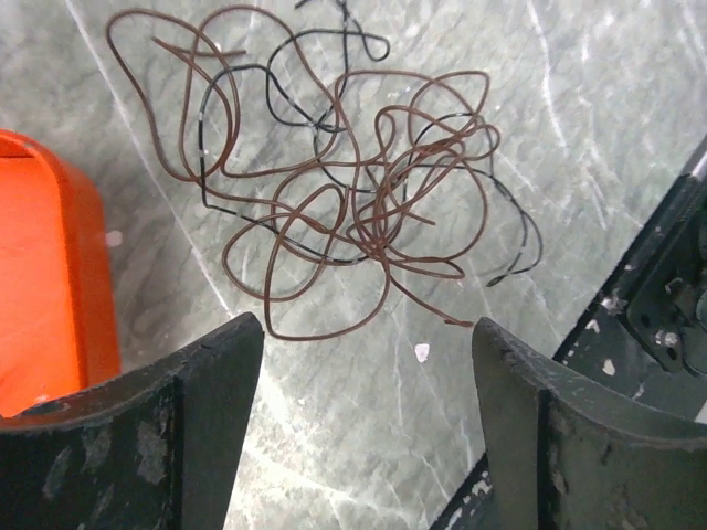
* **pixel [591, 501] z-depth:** 6 centimeters
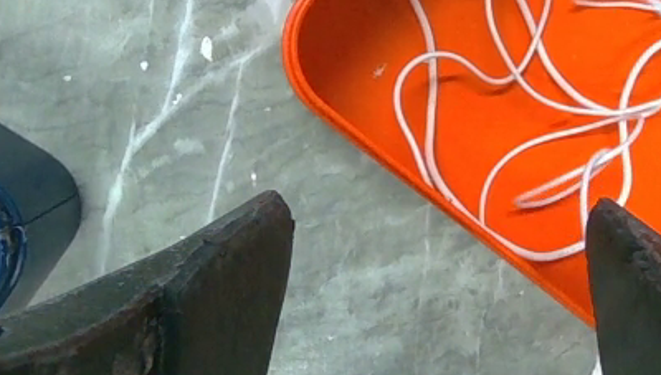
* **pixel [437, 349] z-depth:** 26 centimeters
